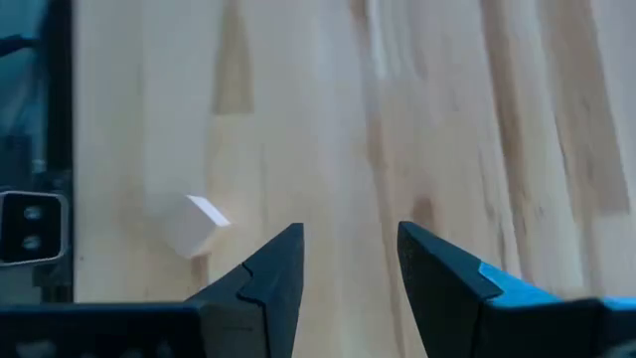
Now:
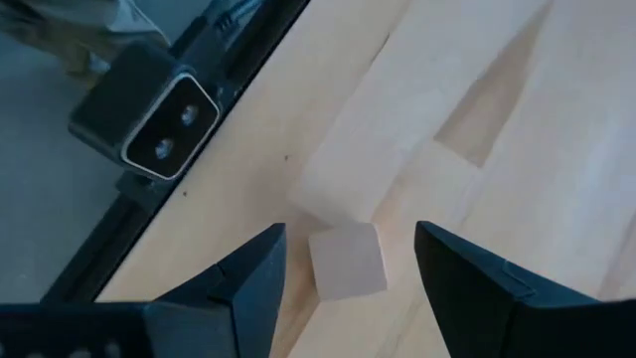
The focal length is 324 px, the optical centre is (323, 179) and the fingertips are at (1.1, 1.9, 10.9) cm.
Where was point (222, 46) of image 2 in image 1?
[31, 154]
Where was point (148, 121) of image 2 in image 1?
[3, 232]
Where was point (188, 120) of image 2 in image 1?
[37, 216]
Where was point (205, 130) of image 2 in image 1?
[58, 214]
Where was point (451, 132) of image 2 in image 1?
[222, 101]
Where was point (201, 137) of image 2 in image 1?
[59, 219]
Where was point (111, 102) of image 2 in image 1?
out of view
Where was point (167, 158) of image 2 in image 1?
[42, 246]
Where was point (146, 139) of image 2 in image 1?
[12, 245]
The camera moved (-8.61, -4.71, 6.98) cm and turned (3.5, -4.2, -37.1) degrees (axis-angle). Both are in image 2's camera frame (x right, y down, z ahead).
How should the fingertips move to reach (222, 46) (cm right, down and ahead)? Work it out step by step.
Match in image 1: (31, 154)
Lens distortion: small
Corrected for the turn = (31, 154) rotated by (-3.5, 4.2, 37.1) degrees = (136, 22)
Disparity in x = 136 - 222 = -86 px
Pixels from centre = 136 - 323 = -187 px
Depth = (focal length * move right - pixels from centre * move ahead) / disparity = (324 * (-8.61) - (-187) * 6.98) / (-86) = (-2789.64 - (-1305.26)) / (-86) = -1484.38 / (-86) = 17.3 cm
Right of the camera = (x - centre x) * depth / focal length = (222 - 323) * 17.3 / 324 = -5.4 cm
Down from the camera = (y - centre y) * depth / focal length = (46 - 179) * 17.3 / 324 = -7.1 cm
From the fingertips = (right, down, depth) - fingertips = (-5.4, -7.1, 17.3) - (1.1, 1.9, 10.9) = (-6.5, -9.0, 6.4) cm
Is that point where the fingertips would close? no
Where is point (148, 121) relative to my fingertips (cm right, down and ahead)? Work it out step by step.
Match in image 1: (3, 232)
Lens distortion: small
Corrected for the turn = (3, 232) rotated by (-3.5, 4.2, 37.1) degrees = (72, 64)
Disparity in x = 72 - 148 = -76 px
Pixels from centre = 72 - 323 = -251 px
Depth = (focal length * move right - pixels from centre * move ahead) / disparity = (324 * (-8.61) - (-251) * 6.98) / (-76) = (-2789.64 - (-1751.98)) / (-76) = -1037.66 / (-76) = 13.7 cm
Right of the camera = (x - centre x) * depth / focal length = (148 - 323) * 13.7 / 324 = -7.4 cm
Down from the camera = (y - centre y) * depth / focal length = (121 - 179) * 13.7 / 324 = -2.5 cm
From the fingertips = (right, down, depth) - fingertips = (-7.4, -2.5, 13.7) - (1.1, 1.9, 10.9) = (-8.5, -4.4, 2.8) cm
Is that point where the fingertips would close? no
